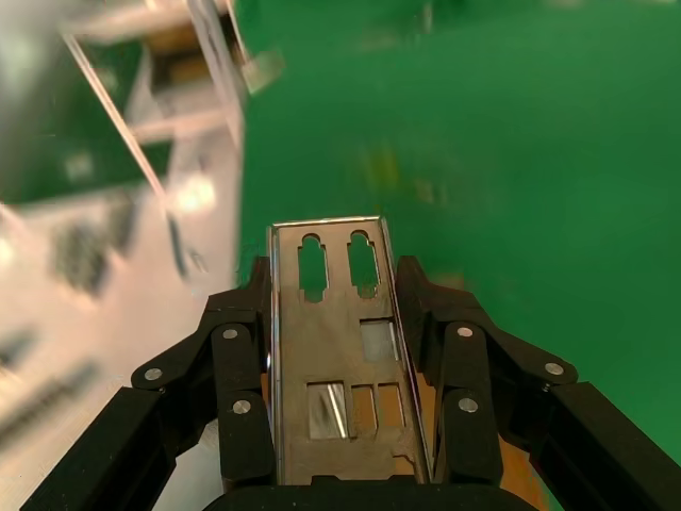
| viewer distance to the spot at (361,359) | 0.144 m |
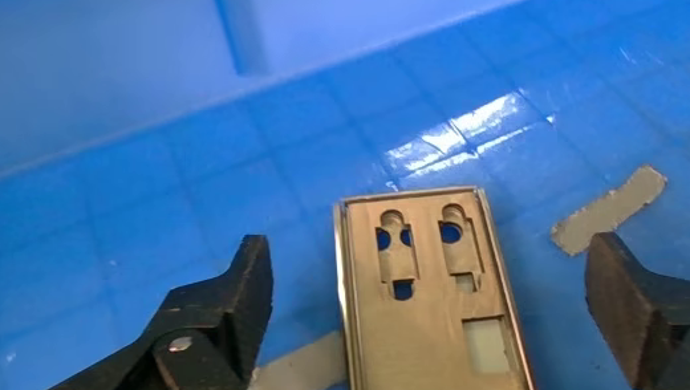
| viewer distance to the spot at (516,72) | 0.224 m |
